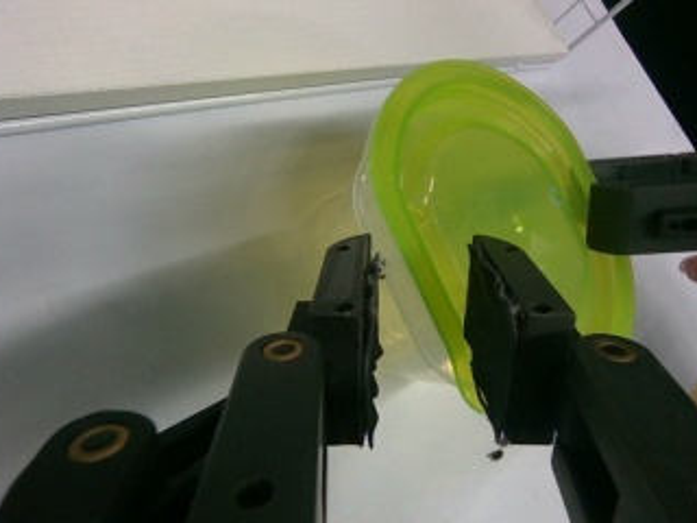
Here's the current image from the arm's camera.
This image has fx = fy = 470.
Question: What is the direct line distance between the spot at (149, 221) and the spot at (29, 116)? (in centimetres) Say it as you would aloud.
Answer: four centimetres

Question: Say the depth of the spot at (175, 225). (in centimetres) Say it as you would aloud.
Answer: fifteen centimetres

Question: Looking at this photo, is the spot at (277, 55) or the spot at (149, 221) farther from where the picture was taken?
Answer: the spot at (277, 55)

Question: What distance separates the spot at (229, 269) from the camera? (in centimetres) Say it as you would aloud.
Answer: fifteen centimetres

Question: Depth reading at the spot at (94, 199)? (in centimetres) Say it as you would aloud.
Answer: fourteen centimetres

